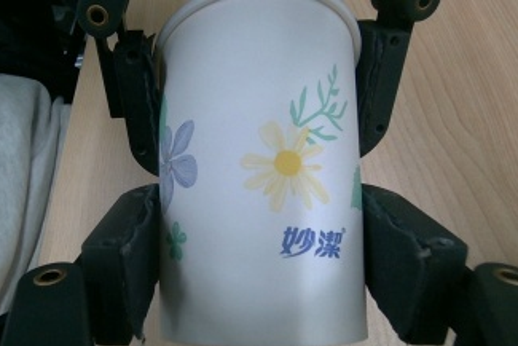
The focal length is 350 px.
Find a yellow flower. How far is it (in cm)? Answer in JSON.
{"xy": [284, 171], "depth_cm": 7.0}
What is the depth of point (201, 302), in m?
0.071
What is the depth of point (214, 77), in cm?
7.5
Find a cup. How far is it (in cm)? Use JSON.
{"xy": [263, 289], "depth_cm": 6.8}
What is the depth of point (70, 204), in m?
0.210
